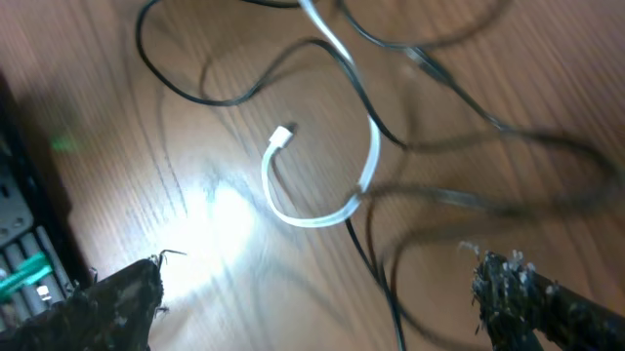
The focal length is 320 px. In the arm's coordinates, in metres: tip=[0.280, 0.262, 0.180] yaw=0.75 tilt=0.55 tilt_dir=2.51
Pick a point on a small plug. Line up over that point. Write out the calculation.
Small plug: pixel (284, 137)
Where the gripper would land: (335, 235)
Error right in the picture: about -0.046 m
Error up in the picture: about 0.090 m
Picture right, in the arm's axes = (cos(yaw), sin(yaw)) = (cos(0.75), sin(0.75)) = (0.732, 0.682)
Picture up, in the arm's axes = (-sin(yaw), cos(yaw)) = (-0.682, 0.732)
Move = error right * picture right + error up * picture up = -0.046 * (0.732, 0.682) + 0.090 * (-0.682, 0.732) = (-0.095, 0.035) m
New position = tip + move = (0.280, 0.262) + (-0.095, 0.035) = (0.185, 0.297) m
Length of the move = sqrt((-0.095)^2 + 0.035^2) = 0.101 m
Lined up before moving (within 0.02 m)? 0.101 >= 0.02, so no
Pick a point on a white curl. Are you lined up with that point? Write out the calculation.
White curl: pixel (311, 222)
Where the gripper would land: (335, 235)
Error right in the picture: about -0.022 m
Error up in the picture: about 0.012 m
Picture right, in the arm's axes = (cos(yaw), sin(yaw)) = (cos(0.75), sin(0.75)) = (0.732, 0.682)
Picture up, in the arm's axes = (-sin(yaw), cos(yaw)) = (-0.682, 0.732)
Move = error right * picture right + error up * picture up = -0.022 * (0.732, 0.682) + 0.012 * (-0.682, 0.732) = (-0.024, -0.006) m
New position = tip + move = (0.280, 0.262) + (-0.024, -0.006) = (0.256, 0.256) m
Length of the move = sqrt((-0.024)^2 + (-0.006)^2) = 0.025 m
Lined up (within 0.02 m)? 0.025 >= 0.02, so no
